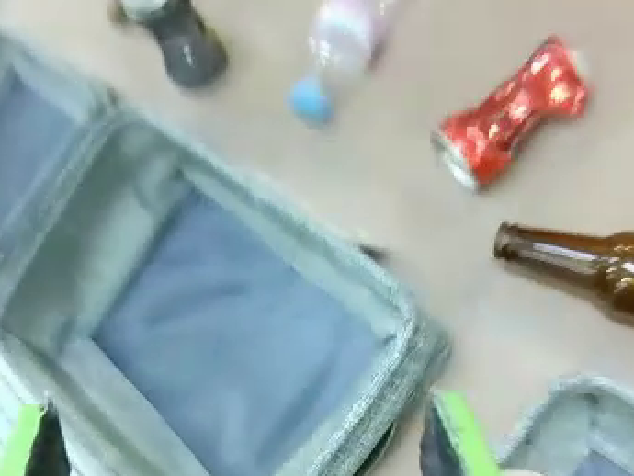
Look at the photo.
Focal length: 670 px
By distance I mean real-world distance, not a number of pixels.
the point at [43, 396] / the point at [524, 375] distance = 0.346 metres
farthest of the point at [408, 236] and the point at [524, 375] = The point at [408, 236]
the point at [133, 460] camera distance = 0.451 metres
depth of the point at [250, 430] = 0.472 metres
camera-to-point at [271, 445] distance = 0.462 metres
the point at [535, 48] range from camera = 0.511 metres
